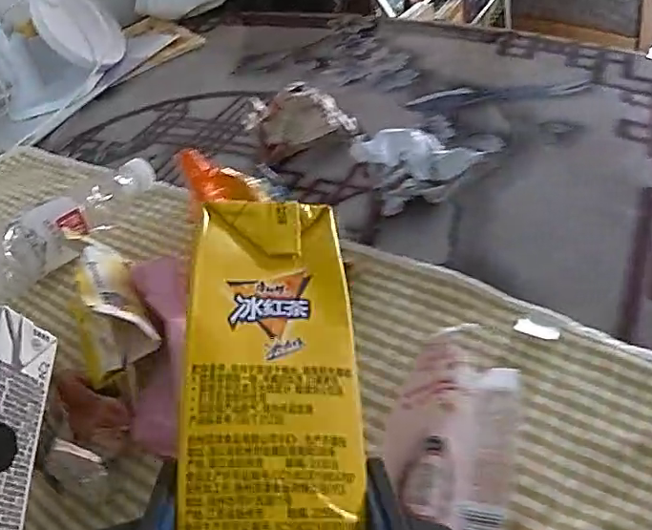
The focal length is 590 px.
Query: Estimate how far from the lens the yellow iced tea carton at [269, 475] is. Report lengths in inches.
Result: About 4.3 in
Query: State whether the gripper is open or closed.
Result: Closed around a carton
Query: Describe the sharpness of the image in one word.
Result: Blurry
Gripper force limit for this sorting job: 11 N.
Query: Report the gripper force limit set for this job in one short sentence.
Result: The gripper force limit is 11 N.
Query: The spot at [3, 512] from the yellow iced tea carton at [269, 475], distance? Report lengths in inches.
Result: About 5.3 in
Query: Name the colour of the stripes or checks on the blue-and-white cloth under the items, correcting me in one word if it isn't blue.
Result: Green
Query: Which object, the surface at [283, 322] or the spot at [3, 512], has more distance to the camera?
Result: The spot at [3, 512]
